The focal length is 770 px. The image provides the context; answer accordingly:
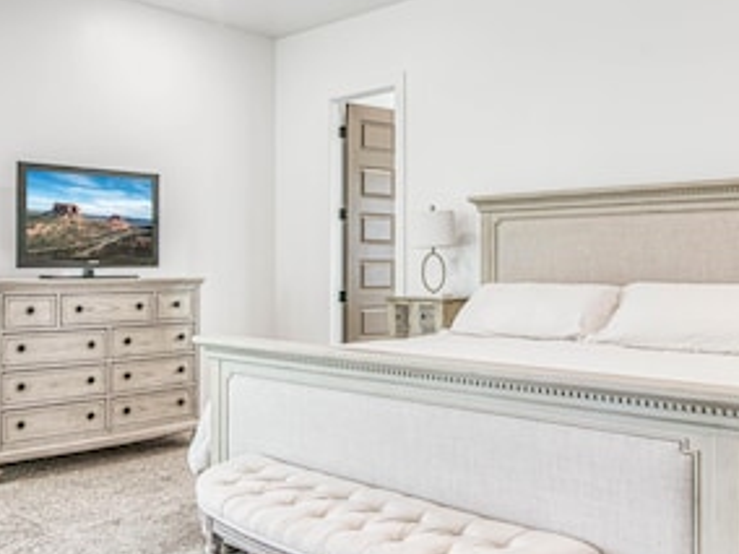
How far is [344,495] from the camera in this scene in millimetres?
2396

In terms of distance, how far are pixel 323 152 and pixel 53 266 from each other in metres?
2.20

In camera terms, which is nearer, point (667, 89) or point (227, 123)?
point (667, 89)

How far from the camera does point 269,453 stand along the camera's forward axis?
9.58ft

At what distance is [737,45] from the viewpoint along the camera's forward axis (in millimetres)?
3970

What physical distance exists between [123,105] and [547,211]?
2848 mm

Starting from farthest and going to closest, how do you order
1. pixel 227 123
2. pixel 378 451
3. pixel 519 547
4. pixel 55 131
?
pixel 227 123 → pixel 55 131 → pixel 378 451 → pixel 519 547

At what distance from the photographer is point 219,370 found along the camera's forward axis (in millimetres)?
3133

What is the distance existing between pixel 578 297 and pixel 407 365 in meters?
1.80

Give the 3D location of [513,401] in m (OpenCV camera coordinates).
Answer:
(0.40, 0.35, 2.25)

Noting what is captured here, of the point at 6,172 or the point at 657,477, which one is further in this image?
the point at 6,172

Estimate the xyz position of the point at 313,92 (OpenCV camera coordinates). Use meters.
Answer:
(-0.46, -1.43, 5.87)

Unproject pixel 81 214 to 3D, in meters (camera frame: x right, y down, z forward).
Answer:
(-1.86, -0.40, 4.74)

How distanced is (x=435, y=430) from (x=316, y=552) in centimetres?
57

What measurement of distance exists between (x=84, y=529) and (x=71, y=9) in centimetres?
326

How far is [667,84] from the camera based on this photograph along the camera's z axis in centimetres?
419

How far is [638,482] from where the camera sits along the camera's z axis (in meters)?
2.03

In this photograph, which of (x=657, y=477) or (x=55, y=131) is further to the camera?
(x=55, y=131)

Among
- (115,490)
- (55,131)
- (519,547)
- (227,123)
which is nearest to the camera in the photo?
(519,547)

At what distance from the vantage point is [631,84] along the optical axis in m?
4.31

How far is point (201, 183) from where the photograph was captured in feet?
18.2

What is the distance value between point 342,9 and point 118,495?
3.59 meters

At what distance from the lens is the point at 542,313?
13.0 ft
